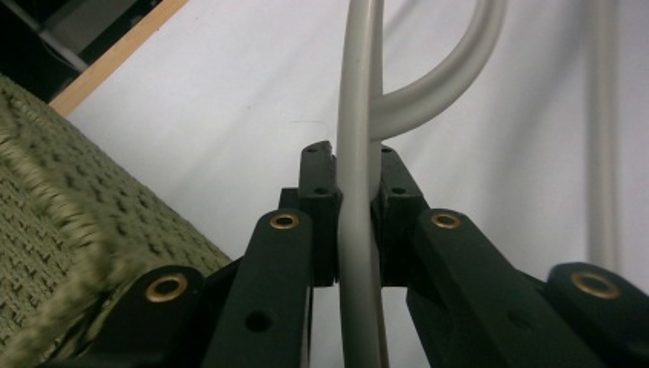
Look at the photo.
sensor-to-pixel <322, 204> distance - 0.08 meters
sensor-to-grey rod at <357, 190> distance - 0.08 meters
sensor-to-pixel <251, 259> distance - 0.07 meters
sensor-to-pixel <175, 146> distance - 0.27 meters
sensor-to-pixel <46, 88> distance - 1.35 meters
